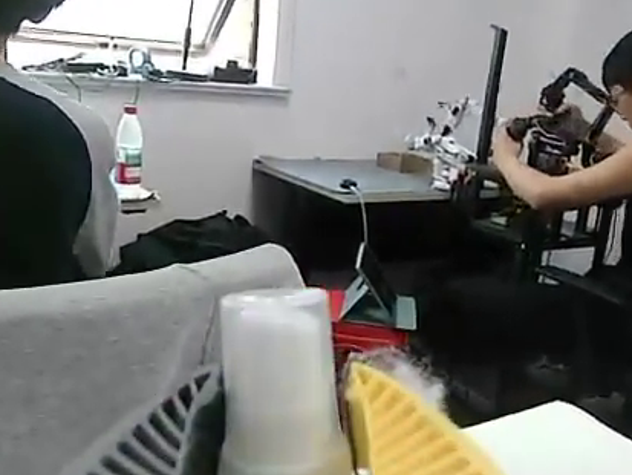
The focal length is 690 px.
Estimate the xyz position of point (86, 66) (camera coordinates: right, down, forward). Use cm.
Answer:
(-71.4, -53.1, 214.5)

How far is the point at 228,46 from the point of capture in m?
2.355

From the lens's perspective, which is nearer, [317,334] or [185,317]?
[317,334]

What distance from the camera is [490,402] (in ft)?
5.526

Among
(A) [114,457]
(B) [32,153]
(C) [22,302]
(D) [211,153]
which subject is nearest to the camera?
(A) [114,457]

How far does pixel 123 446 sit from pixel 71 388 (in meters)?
0.466

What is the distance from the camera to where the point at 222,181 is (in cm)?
247.4

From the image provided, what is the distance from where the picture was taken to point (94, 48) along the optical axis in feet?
7.042

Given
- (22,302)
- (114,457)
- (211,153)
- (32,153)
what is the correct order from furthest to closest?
(211,153) → (32,153) → (22,302) → (114,457)

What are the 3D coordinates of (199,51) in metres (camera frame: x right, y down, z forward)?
(-0.390, -0.623, 2.312)

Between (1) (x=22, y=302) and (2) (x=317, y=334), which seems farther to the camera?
(1) (x=22, y=302)

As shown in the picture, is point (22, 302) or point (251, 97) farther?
point (251, 97)

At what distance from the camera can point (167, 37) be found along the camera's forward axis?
225.0cm

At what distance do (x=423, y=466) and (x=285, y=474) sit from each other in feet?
0.094

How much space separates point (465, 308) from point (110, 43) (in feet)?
4.480

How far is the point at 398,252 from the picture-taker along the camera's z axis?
2207 mm

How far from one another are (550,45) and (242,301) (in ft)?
10.330

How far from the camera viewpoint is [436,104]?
2816 millimetres

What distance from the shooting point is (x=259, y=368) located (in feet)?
0.388

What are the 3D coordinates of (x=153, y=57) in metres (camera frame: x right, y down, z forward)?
(-0.529, -0.586, 2.246)

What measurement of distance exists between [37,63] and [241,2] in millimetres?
695

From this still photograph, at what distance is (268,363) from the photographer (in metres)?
0.118

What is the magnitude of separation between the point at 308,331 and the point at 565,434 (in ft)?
2.066
